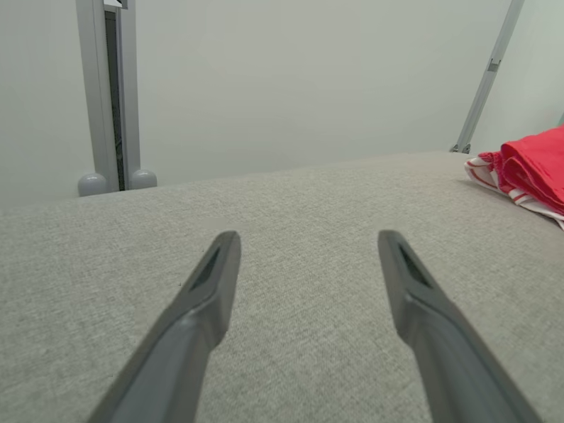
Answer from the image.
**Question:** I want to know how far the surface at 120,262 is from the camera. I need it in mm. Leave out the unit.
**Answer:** 186

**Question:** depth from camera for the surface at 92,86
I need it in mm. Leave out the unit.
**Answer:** 503

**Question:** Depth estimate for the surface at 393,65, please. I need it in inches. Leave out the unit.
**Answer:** 31.2

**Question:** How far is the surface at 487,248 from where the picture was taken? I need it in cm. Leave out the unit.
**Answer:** 23.9

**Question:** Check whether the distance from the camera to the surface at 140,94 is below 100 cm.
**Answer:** yes

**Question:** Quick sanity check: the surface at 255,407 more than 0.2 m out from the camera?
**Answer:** no

